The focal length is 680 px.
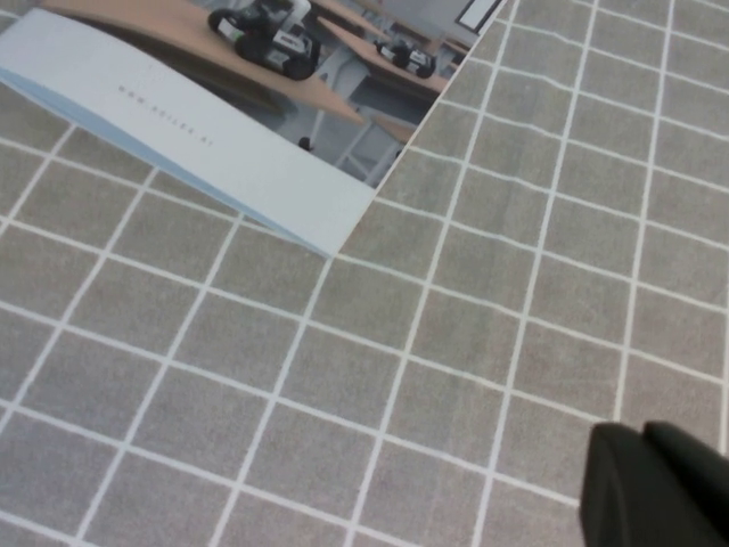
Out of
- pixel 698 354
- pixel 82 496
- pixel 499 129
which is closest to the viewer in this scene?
pixel 82 496

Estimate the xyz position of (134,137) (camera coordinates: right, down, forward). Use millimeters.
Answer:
(-111, -77, 342)

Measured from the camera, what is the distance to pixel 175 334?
0.994 ft

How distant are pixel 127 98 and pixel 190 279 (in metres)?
0.106

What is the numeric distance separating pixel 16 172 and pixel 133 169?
5.4cm

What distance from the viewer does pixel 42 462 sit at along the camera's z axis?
27.1cm

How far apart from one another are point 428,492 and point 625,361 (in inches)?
4.51

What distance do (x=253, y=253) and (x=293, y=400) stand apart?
0.251 ft

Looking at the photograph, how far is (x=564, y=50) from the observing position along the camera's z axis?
1.377 ft

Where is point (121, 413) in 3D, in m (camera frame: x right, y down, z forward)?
(-0.098, 0.050, 0.284)

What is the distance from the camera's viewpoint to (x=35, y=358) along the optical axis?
29.1cm

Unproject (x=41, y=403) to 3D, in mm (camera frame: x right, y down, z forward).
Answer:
(-130, 46, 282)

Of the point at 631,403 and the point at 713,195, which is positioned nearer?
the point at 631,403

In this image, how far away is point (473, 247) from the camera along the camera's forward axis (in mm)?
342

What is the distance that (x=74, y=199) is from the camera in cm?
33.0

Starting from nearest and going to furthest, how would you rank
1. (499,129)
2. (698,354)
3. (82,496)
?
(82,496), (698,354), (499,129)

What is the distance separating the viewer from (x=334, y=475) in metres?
0.280

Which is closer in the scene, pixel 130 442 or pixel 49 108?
pixel 130 442

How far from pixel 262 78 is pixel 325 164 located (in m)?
0.062

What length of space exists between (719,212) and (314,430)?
0.249 meters

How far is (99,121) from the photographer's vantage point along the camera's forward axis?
34.5cm

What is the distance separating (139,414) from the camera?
0.933 ft

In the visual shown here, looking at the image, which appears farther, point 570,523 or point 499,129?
point 499,129
